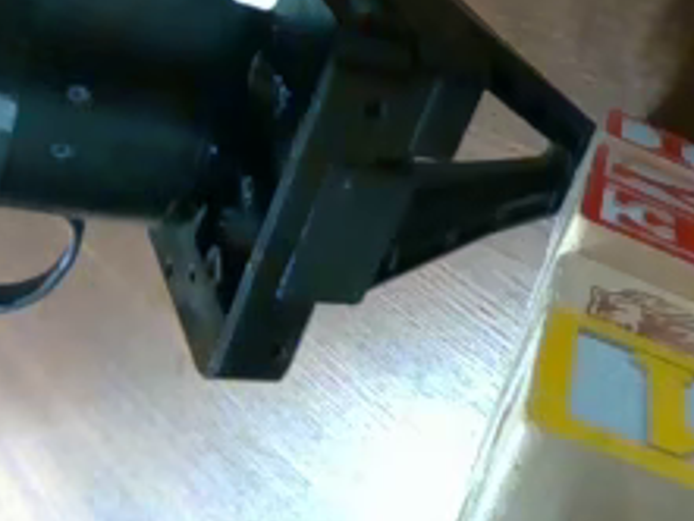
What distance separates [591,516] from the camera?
92 mm

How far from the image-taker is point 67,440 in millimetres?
514

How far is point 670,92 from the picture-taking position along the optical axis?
0.233 m

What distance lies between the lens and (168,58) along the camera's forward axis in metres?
0.170

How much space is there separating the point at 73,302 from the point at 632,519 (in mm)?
443

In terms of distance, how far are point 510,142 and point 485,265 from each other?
0.035m

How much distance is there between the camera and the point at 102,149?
17.1 centimetres

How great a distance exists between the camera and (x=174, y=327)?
0.432 m

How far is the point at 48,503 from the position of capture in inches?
20.87

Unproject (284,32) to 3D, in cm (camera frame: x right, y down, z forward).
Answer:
(-0.9, -3.6, 16.8)

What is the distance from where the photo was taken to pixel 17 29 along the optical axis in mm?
161

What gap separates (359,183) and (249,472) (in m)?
0.242

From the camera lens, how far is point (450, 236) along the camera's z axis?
0.730 feet

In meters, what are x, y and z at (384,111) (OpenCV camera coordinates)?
(0.006, -0.022, 0.156)

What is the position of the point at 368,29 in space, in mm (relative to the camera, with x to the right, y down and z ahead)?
(4, -35, 156)

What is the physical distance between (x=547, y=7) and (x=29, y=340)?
36.5 centimetres
